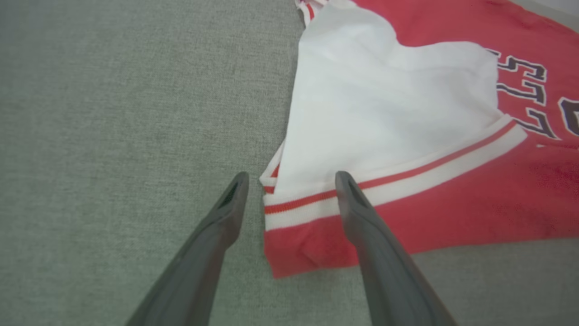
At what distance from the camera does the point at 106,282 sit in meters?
0.095

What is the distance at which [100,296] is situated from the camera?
0.307 feet

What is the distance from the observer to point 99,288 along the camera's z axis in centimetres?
9.4

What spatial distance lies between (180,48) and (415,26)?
18.3 centimetres

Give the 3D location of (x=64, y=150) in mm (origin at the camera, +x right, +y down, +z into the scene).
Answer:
(-117, -12, 108)

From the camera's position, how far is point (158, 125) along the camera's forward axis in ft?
0.389

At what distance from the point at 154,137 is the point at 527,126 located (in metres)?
0.247

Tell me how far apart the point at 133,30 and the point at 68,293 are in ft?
0.518

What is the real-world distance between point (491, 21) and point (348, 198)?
0.828ft

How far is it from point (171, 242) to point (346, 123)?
11.4 centimetres

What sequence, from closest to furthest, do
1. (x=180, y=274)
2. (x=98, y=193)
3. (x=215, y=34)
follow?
1. (x=180, y=274)
2. (x=98, y=193)
3. (x=215, y=34)

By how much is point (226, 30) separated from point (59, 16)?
0.121 metres

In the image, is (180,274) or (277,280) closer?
(180,274)

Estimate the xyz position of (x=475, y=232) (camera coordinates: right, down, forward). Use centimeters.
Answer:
(10.2, 3.3, 11.7)

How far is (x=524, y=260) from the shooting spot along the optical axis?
0.121 meters

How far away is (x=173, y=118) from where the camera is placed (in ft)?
0.398

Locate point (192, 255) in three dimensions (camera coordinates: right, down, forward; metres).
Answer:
(-0.030, 0.025, 0.066)

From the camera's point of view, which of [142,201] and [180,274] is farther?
[142,201]

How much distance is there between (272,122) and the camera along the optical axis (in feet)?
0.423

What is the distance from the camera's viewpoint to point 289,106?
0.444 feet

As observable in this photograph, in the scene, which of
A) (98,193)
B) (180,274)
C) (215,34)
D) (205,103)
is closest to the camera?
(180,274)

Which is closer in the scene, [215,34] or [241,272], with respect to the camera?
[241,272]

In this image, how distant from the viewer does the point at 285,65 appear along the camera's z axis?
0.476ft
